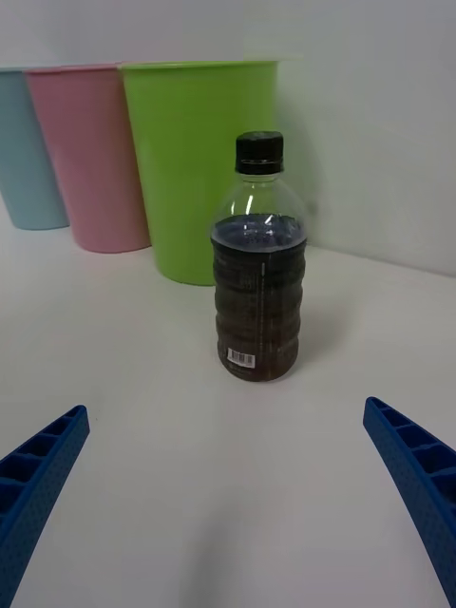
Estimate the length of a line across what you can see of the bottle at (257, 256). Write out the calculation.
True span: about 6.3 cm
Endpoints: (213, 256), (304, 256)
Apparent span = 304 - 213 = 91 px
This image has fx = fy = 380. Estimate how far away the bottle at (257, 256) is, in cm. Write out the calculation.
Distance from the camera = focal length * true span / apparent span = 380 * 6.3 / 91 = 26.3 cm
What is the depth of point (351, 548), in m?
0.200
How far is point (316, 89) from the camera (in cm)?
41.9
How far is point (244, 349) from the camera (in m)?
0.287
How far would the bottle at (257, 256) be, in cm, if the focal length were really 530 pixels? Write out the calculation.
Distance from the camera = focal length * true span / apparent span = 530 * 6.3 / 91 = 36.7 cm
